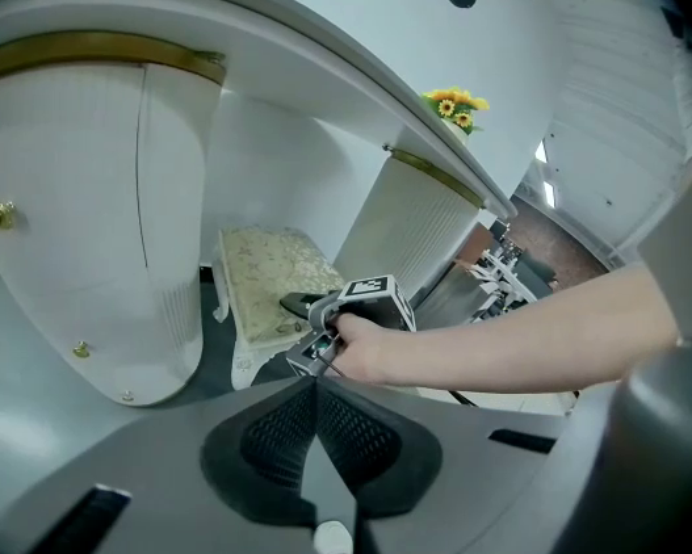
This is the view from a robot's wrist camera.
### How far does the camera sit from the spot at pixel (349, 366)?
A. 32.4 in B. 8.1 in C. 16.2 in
B

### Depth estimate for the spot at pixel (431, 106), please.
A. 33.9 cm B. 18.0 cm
A

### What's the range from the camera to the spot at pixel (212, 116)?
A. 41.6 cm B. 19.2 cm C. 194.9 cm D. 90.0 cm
B

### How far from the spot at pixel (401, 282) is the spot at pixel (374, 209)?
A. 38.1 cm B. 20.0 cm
B

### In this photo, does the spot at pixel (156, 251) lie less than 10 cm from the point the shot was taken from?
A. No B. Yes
A

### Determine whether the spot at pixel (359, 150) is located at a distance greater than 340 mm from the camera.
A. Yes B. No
A

